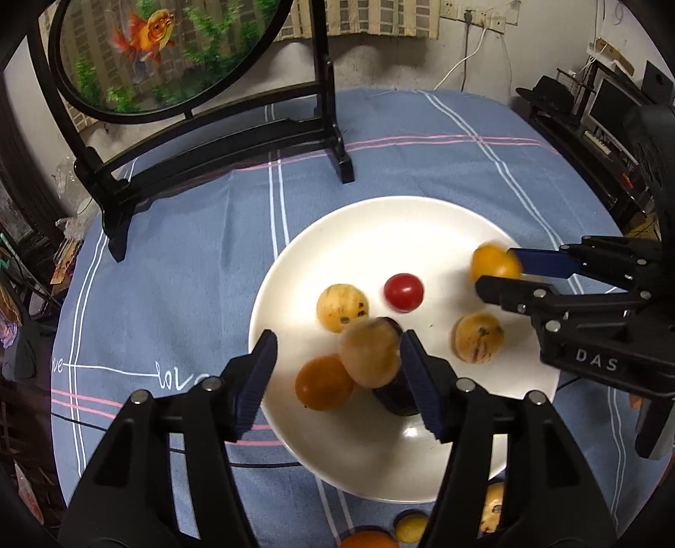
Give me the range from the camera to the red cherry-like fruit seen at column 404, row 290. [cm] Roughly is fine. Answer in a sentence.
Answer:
The red cherry-like fruit seen at column 404, row 290 sits 19 cm from the camera.
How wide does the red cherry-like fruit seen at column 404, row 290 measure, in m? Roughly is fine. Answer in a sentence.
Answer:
To grasp the red cherry-like fruit seen at column 404, row 290, the gripper must open about 0.03 m.
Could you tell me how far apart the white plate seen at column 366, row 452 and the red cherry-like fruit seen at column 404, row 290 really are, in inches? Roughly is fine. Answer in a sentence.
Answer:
As the crow flies, the white plate seen at column 366, row 452 to the red cherry-like fruit seen at column 404, row 290 is 5 in.
